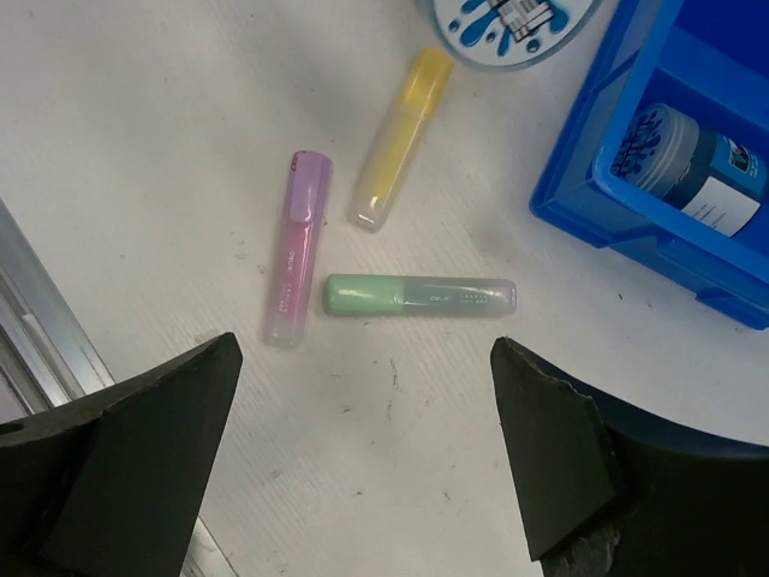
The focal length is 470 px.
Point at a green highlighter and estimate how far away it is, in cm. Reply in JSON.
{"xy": [419, 293], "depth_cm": 28.4}
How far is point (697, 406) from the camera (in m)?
0.319
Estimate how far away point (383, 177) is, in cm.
28.5
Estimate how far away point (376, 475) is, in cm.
29.0
